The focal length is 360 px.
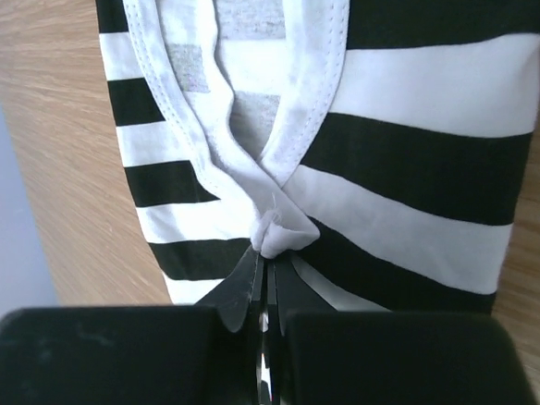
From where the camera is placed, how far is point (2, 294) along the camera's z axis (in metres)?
0.635

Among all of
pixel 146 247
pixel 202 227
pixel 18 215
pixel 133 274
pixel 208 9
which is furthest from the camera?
pixel 18 215

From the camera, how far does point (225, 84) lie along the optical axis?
0.451ft

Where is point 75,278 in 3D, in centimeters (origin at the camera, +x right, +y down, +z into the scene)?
(-25.7, 10.1, 47.6)

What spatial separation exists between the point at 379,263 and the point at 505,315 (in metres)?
0.036

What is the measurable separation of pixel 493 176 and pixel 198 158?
0.104 metres

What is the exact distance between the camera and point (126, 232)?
0.289m

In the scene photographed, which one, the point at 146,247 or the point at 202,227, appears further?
the point at 146,247

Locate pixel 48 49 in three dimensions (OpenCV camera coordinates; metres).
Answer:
(-0.183, -0.127, 0.300)

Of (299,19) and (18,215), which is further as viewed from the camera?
(18,215)

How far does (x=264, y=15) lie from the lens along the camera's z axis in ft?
0.399

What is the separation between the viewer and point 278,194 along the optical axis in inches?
5.05

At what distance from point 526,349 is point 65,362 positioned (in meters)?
0.111

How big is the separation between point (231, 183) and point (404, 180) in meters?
0.065

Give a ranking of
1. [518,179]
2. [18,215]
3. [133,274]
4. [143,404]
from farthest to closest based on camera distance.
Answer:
[18,215] > [133,274] > [518,179] > [143,404]

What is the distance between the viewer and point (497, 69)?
78 millimetres

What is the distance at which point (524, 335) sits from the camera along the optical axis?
0.095 metres

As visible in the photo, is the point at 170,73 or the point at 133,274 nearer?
the point at 170,73

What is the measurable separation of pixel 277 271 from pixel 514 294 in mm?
64

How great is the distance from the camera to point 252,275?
10.6 cm

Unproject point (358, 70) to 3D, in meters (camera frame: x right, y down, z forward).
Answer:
(0.025, -0.037, 0.102)

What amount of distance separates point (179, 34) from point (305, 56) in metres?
0.061

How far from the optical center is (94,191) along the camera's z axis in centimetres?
31.7
